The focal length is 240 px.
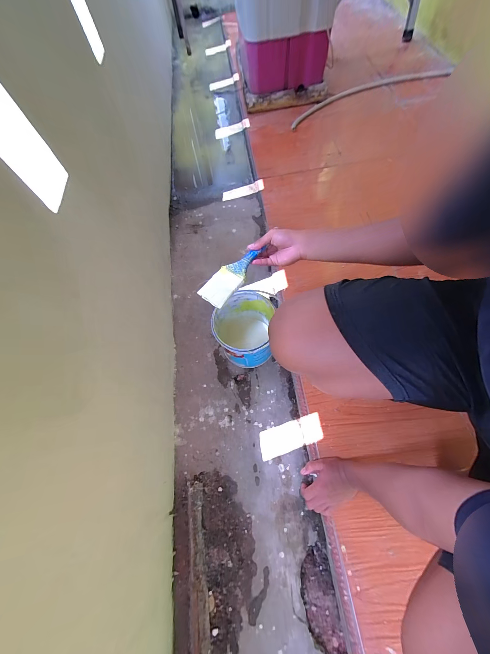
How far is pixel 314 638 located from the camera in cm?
52.9

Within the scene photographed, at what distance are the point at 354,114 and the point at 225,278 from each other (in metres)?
1.390

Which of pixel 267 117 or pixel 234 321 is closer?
pixel 234 321

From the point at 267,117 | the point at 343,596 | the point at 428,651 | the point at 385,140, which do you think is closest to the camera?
the point at 428,651

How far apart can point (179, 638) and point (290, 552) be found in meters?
0.308

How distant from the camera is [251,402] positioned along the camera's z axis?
74.3 centimetres

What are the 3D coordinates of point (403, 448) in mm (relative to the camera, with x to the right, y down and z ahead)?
(411, 314, 619)

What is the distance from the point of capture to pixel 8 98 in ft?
1.025

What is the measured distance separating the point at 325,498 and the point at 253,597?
29.5cm

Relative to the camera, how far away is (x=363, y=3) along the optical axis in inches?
65.37

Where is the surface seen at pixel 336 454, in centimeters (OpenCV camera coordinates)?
(24.1, 33.6, 63.1)

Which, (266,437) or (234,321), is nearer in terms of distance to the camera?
(266,437)

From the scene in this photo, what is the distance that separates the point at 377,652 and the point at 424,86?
7.172ft

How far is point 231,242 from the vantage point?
3.160 ft

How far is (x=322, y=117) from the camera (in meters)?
1.254

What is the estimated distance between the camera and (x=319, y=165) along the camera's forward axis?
3.584ft

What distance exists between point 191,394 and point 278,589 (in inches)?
20.34

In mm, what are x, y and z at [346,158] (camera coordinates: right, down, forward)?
(465, -770, 1093)

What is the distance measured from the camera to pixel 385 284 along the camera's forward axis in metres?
0.344

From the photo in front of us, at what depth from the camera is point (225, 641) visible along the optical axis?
0.542m

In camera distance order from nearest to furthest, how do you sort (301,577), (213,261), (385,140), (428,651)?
(428,651) < (301,577) < (213,261) < (385,140)

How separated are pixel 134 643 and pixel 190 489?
0.837ft

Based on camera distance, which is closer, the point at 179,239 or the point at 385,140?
the point at 179,239
